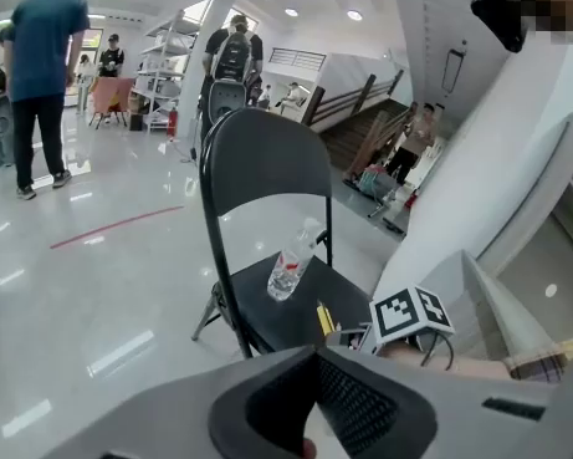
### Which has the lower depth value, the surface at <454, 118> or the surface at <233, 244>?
the surface at <233, 244>

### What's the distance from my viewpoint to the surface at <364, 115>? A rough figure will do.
roughly 4.9 m

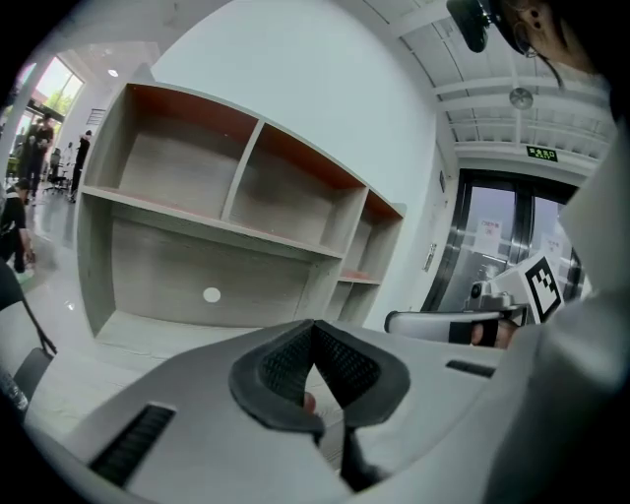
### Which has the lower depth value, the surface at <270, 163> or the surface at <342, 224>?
the surface at <270, 163>

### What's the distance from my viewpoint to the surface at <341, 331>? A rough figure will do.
roughly 0.1 m

